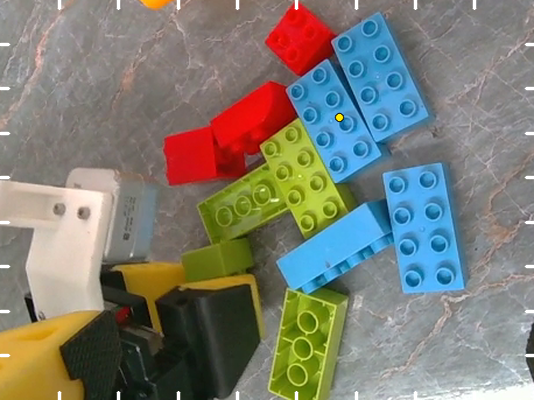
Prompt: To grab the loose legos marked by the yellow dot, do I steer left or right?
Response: right

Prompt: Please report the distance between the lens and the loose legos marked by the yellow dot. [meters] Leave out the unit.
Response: 0.253

